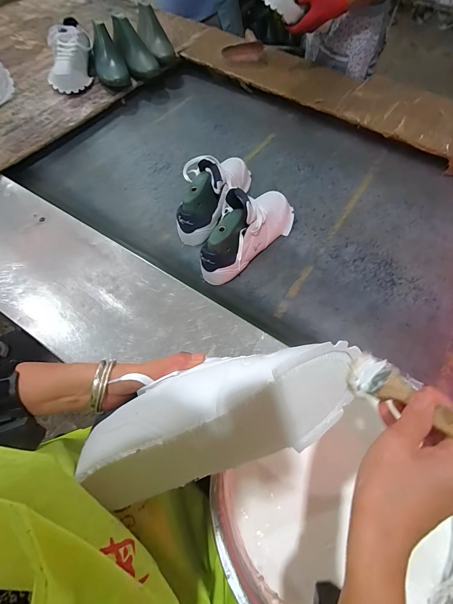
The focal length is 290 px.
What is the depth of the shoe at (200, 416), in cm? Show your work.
Edge pixels: (78, 462), (347, 374)
Physical size across the line of sight ≈ 28.5 cm
Apparent size = √((347 − 78)² + (462 − 374)²) = 283 px
Distance = focal length × physical size / apparent size = 290 × 28.5 / 283 = 29.2 cm
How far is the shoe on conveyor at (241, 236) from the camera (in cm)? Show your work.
Edge pixels: (200, 267), (286, 197)
Physical size across the line of sight ≈ 24.0 cm
Apparent size = √((286 − 200)² + (267 − 197)²) = 111 px
Distance = focal length × physical size / apparent size = 290 × 24.0 / 111 = 62.7 cm
